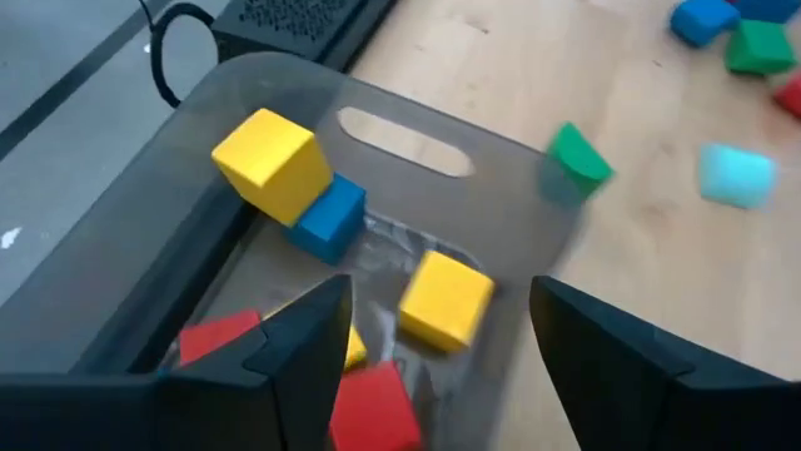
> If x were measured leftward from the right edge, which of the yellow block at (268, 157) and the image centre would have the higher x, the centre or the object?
The object.
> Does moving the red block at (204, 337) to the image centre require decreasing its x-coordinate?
No.
